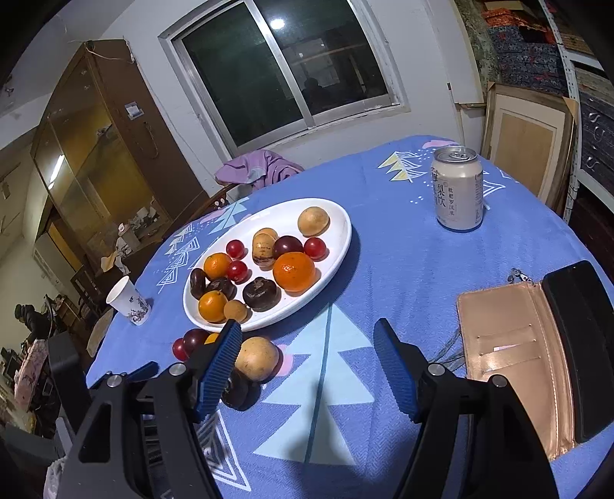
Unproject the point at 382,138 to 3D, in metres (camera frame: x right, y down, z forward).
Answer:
(0.420, -0.701, 1.166)

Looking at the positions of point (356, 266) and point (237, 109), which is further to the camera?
point (237, 109)

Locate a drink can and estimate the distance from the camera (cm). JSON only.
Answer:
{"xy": [456, 189], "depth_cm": 20.8}

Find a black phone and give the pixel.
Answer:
(583, 352)

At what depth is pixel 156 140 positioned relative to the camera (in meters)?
1.037

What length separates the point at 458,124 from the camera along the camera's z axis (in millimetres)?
1010

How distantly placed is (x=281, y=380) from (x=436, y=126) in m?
1.456

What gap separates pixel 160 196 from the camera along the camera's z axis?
1.066 meters

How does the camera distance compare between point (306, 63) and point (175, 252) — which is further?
point (306, 63)

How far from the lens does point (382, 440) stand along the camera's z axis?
12.6 cm

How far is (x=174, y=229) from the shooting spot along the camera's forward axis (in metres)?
1.109

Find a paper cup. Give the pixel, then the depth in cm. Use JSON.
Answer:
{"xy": [129, 300], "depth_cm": 34.5}

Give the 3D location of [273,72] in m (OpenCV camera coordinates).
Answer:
(-0.204, -1.117, 1.055)

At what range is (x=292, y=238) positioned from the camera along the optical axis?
0.954 ft

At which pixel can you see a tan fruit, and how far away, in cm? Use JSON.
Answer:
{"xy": [256, 358], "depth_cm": 19.5}

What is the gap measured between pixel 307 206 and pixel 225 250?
15.9 cm

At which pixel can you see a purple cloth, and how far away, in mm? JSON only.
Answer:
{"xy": [260, 165], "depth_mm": 1041}

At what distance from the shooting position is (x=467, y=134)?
3.360 feet

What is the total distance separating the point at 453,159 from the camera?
0.653ft

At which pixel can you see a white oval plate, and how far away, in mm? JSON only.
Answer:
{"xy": [342, 246], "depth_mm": 268}

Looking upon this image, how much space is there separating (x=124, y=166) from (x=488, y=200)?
1551 mm

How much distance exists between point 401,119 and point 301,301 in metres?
1.305

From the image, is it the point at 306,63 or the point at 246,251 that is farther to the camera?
the point at 306,63
